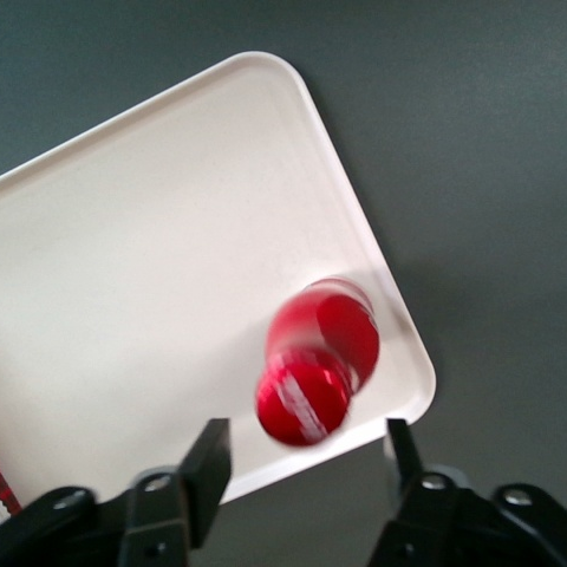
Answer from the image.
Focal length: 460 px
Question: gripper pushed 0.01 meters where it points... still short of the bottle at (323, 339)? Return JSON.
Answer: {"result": true}

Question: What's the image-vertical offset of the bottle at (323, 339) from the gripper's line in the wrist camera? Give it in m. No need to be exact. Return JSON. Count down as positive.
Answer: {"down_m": -0.03}

